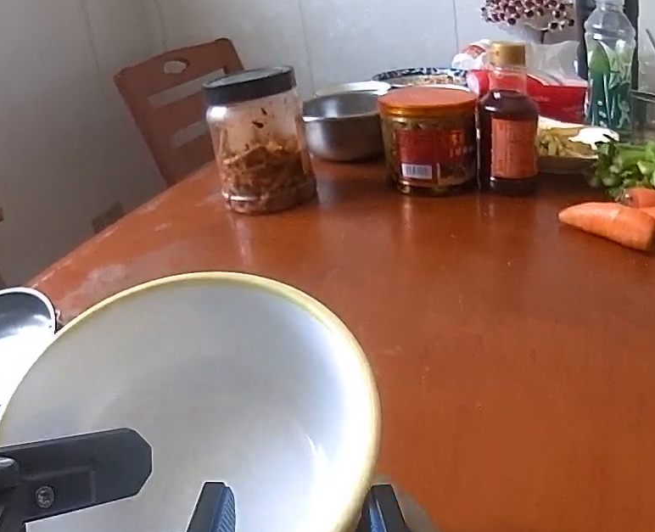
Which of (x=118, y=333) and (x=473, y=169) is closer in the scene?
(x=118, y=333)

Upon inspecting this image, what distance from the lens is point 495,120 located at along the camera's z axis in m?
0.474

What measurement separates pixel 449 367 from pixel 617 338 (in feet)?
0.390

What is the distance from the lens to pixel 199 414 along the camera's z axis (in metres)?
0.162

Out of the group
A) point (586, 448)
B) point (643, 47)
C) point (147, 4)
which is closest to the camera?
point (586, 448)

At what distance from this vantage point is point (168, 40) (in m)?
1.461

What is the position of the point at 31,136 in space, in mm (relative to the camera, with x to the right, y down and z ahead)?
(-711, -350, 1117)

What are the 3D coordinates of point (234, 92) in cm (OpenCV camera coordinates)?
(-8.5, -16.7, 47.5)

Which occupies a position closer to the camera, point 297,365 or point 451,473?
point 297,365

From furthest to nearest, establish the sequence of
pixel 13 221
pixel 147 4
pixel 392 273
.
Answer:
pixel 147 4 > pixel 13 221 > pixel 392 273

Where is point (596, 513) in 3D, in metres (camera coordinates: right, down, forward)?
(0.125, 0.106, 0.196)

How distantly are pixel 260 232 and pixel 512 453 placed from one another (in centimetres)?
32.4

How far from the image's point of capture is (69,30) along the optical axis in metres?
1.163

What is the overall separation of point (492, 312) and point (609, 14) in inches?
19.28

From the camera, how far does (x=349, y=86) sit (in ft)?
2.552

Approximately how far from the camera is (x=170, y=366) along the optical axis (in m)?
0.165

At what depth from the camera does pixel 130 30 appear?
1.359 metres

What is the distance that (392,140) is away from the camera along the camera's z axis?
517 millimetres

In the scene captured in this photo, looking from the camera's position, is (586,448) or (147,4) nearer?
(586,448)

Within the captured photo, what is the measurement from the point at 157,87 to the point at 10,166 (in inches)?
15.78

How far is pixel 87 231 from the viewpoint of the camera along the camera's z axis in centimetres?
132.6

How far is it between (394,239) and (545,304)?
0.147 meters

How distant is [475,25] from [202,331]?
1.191 meters
